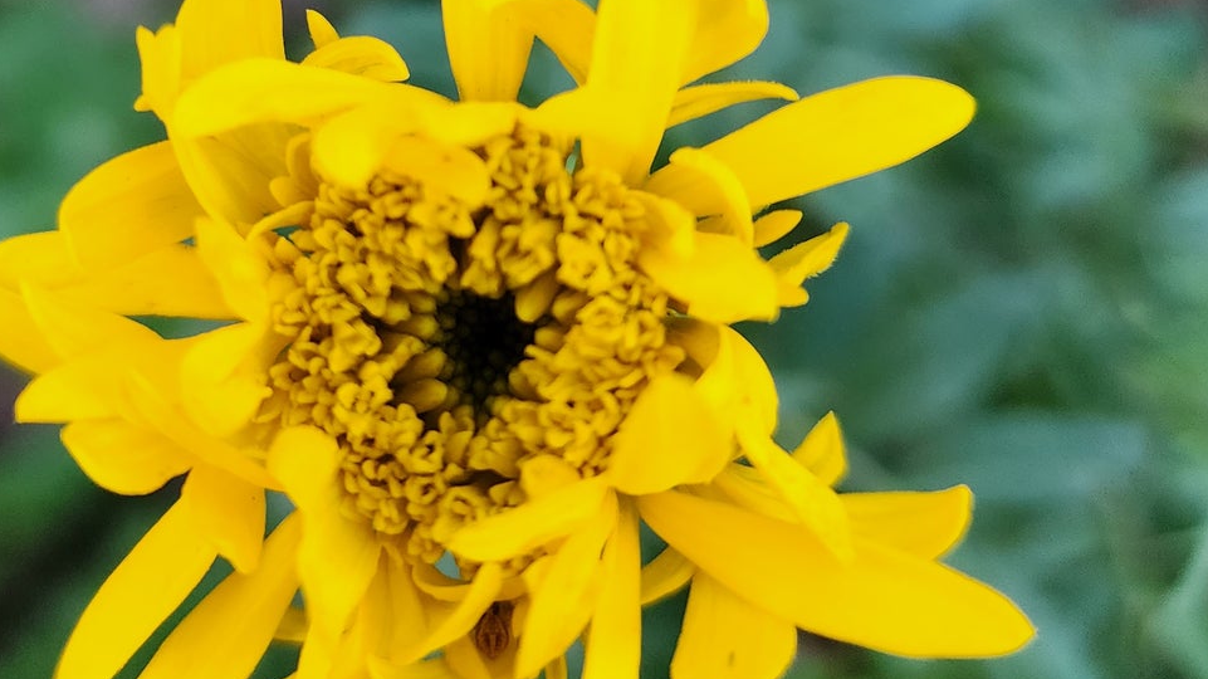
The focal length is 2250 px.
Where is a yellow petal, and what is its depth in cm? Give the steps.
Location: (841, 587)
Edge pixels: (642, 509), (1026, 640)
Span in pixels = sqrt((1026 - 642)^2 + (640 - 509)^2) = 406 px
Real span: about 2.2 cm
Depth = focal length * real span / span in pixels = 2250 * 2.2 / 406 = 12.2 cm
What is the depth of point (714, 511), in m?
0.127
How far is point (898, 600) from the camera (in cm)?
12.1
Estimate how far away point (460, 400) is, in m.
0.138
